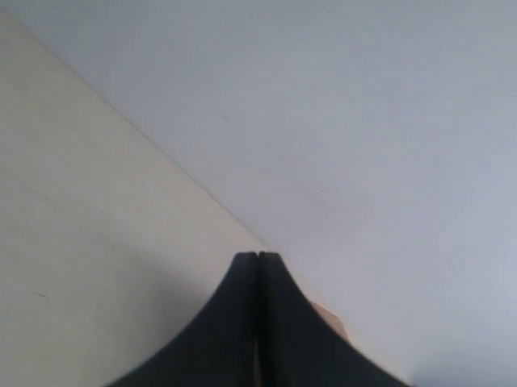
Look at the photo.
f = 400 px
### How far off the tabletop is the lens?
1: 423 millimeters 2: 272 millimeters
2: 272 millimeters

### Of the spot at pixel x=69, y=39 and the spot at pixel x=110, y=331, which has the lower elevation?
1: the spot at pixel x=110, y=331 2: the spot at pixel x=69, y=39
1: the spot at pixel x=110, y=331

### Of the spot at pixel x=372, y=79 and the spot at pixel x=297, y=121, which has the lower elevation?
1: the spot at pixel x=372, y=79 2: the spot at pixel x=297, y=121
2: the spot at pixel x=297, y=121

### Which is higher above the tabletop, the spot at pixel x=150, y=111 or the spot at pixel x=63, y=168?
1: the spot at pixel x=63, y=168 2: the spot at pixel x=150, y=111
2: the spot at pixel x=150, y=111

